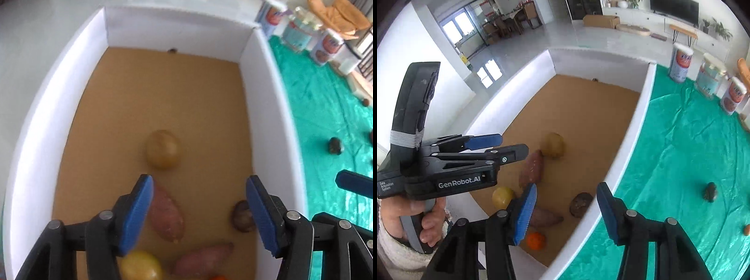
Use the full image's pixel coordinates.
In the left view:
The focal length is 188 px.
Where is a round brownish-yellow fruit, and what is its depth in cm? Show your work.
Pixel: (164, 149)
Edges: (163, 129), (163, 170)
Apparent size = 170 − 129 = 41 px
Physical size ≈ 5.3 cm
Distance from the camera = focal length × physical size / apparent size = 188 × 5.3 / 41 = 24.3 cm
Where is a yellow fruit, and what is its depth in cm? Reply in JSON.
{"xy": [141, 269], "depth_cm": 14.4}
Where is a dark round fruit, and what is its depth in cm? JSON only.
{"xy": [242, 216], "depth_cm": 20.8}
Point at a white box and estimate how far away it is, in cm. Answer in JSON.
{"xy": [273, 117], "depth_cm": 22.4}
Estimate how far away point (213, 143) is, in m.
0.27
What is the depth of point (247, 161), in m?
0.27
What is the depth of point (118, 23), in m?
0.28
